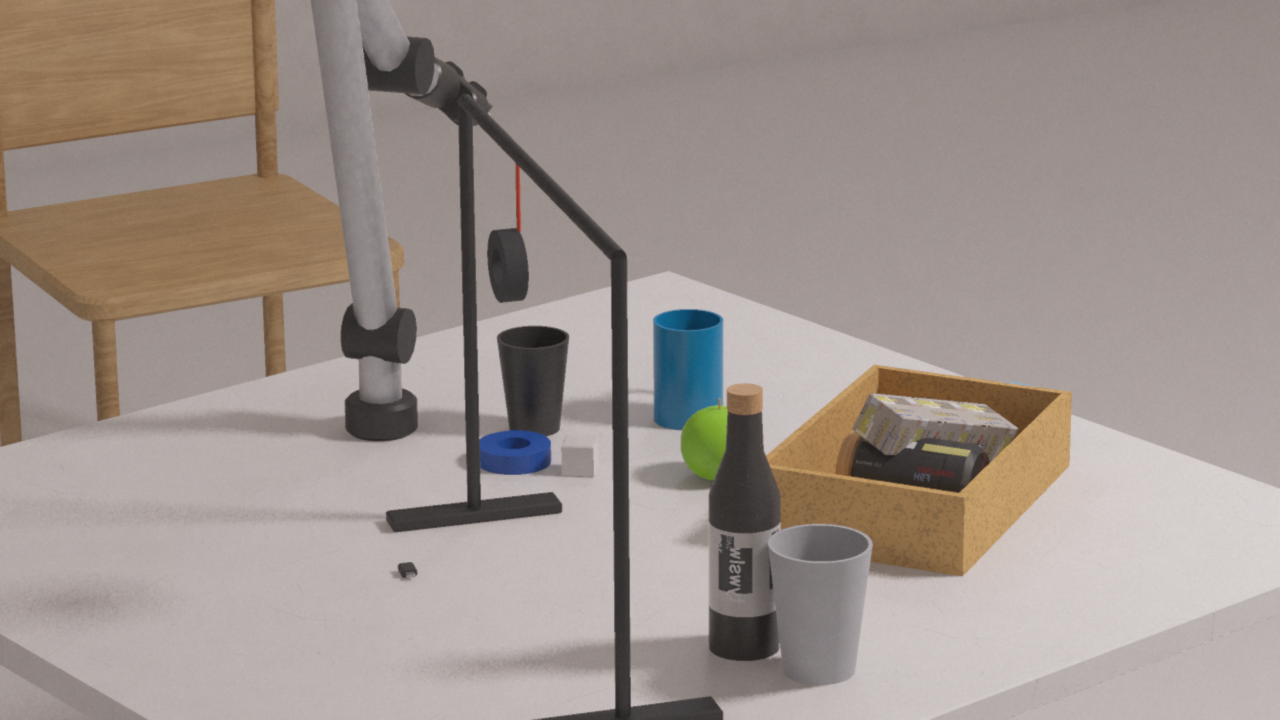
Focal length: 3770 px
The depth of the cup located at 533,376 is 3.64 metres.
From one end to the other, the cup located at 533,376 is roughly 0.11 metres.
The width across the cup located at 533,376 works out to 0.06 metres.
